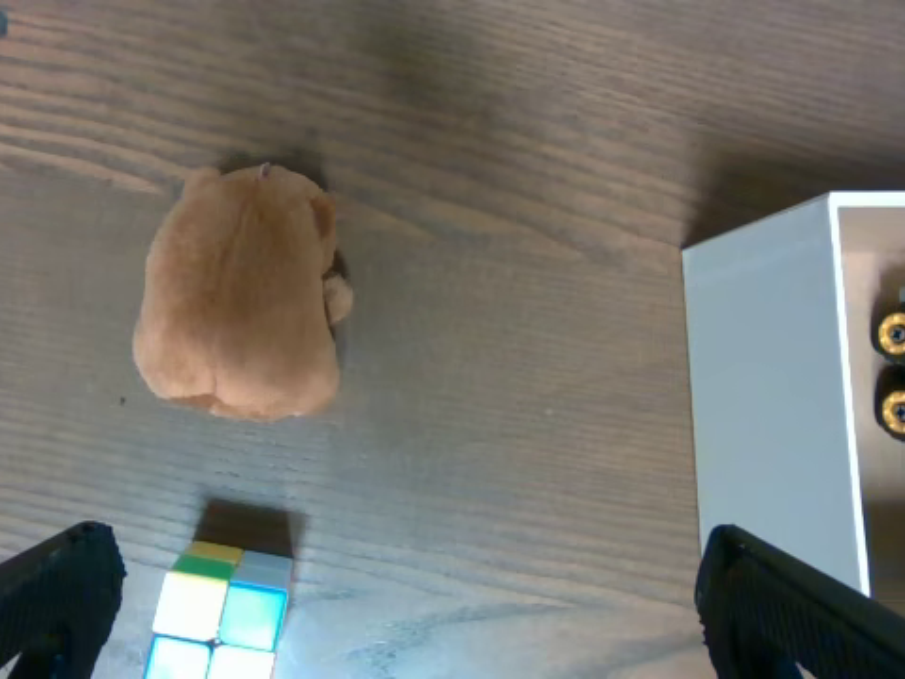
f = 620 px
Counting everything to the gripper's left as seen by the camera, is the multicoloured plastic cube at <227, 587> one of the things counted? Yes.
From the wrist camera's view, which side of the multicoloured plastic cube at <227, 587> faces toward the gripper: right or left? Right.
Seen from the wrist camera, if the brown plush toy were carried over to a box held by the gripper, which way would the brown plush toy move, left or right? Right.
